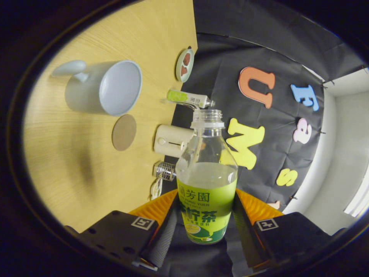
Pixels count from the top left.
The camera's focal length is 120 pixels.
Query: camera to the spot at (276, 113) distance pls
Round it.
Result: 27 inches
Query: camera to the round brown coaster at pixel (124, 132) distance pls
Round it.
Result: 10 inches
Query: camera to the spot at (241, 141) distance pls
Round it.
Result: 29 inches
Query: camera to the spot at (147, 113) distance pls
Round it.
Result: 14 inches
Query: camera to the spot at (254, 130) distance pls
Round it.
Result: 28 inches
